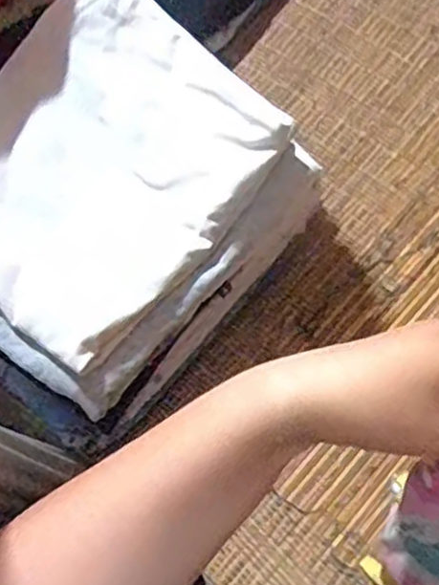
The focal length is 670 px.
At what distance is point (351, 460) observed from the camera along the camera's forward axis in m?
0.489

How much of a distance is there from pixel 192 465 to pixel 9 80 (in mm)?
296

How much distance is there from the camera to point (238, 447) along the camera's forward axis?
0.957 feet

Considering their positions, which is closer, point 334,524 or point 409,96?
point 334,524

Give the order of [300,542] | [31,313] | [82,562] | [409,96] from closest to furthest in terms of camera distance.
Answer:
[82,562] → [31,313] → [300,542] → [409,96]

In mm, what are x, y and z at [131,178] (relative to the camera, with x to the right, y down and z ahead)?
(-55, -71, 441)

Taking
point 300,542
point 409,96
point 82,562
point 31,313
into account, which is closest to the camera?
point 82,562

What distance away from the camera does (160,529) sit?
0.288 m

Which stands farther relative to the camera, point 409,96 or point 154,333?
point 409,96

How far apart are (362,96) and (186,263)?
0.935 ft

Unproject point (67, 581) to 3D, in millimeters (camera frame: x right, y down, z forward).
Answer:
(-63, 122, 280)

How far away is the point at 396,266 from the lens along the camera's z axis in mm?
550

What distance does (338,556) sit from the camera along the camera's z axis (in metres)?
0.458

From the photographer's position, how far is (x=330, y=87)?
0.619m

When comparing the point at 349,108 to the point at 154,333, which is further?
the point at 349,108

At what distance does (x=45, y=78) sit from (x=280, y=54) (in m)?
0.257

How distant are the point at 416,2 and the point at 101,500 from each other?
0.547m

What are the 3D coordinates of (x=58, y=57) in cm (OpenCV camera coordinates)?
(-10.2, -14.9, 45.6)

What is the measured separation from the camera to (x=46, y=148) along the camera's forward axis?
17.70 inches

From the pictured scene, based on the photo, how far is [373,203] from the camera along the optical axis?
57.0 cm

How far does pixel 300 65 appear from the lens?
0.629 m

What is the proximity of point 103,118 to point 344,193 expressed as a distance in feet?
0.730

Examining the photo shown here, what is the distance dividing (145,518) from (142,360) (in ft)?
0.472
